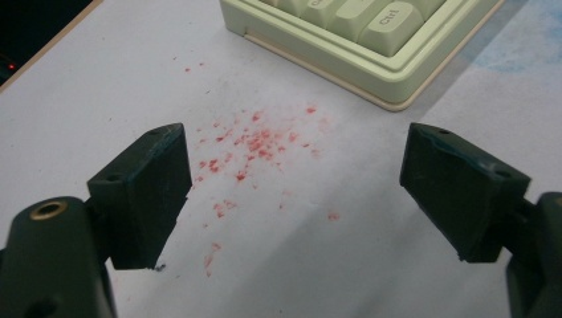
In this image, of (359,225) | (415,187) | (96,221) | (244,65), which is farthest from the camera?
(244,65)

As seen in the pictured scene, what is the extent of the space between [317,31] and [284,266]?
0.11 meters

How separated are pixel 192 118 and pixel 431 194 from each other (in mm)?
144

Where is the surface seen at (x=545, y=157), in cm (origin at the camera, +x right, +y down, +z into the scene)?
(9.4, -0.1, 10.2)

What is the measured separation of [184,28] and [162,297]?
0.20 metres

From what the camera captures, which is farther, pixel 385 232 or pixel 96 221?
pixel 385 232

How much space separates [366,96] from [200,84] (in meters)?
0.11

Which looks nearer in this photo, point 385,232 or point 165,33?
point 385,232

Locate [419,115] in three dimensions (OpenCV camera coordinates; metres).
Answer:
(0.061, -0.019, 0.127)

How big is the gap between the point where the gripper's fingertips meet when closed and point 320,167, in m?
0.03

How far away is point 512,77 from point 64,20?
177.9 centimetres

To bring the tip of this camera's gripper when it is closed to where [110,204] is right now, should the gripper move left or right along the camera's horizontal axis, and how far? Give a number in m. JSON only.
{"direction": "left", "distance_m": 0.046}

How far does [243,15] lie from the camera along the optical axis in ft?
0.58

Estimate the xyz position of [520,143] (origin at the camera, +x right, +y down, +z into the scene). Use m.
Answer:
(0.090, -0.006, 0.107)

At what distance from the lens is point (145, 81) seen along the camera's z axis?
0.734 feet

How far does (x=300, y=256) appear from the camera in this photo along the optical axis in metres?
0.12

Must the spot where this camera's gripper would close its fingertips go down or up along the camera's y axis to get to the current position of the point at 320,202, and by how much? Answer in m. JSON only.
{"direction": "down", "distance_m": 0.023}

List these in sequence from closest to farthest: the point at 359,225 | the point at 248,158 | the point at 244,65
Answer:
the point at 359,225, the point at 248,158, the point at 244,65

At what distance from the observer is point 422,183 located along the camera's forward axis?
0.297 feet

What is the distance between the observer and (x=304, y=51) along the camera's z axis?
153mm

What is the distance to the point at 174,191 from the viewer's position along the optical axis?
0.09m

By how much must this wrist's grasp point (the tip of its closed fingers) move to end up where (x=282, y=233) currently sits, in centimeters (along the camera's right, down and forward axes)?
(-0.4, 3.7, 1.8)

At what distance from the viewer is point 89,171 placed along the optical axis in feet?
0.65

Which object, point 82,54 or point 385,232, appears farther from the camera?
point 82,54

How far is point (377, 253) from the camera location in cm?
10.8

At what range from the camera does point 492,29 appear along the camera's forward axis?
0.432 feet

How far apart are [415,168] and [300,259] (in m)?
0.06
